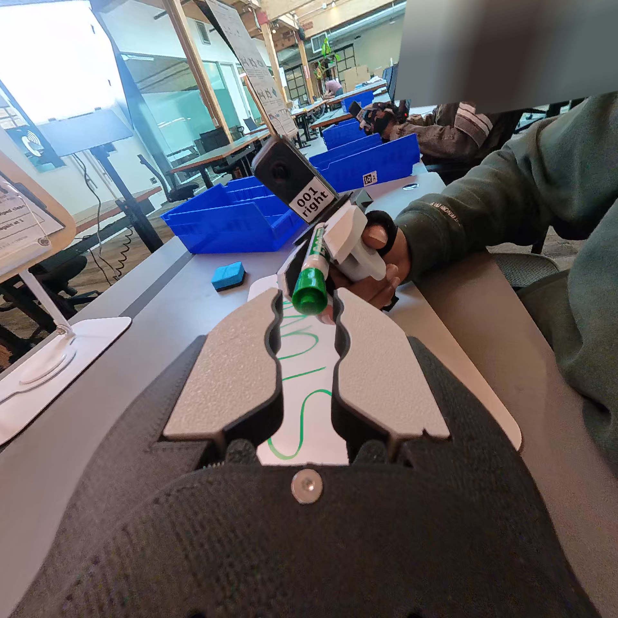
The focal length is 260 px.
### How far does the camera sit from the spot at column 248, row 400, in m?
Approximately 0.071 m

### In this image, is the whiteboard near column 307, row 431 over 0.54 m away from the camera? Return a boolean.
False

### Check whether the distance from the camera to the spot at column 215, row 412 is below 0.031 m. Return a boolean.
False

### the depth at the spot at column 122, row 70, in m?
Approximately 4.364 m

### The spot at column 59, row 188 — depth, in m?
Approximately 4.000 m

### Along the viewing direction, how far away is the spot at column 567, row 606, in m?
Approximately 0.040 m

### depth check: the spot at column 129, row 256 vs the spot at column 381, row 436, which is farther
The spot at column 129, row 256

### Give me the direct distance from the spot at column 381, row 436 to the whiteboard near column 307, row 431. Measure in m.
Approximately 0.169 m

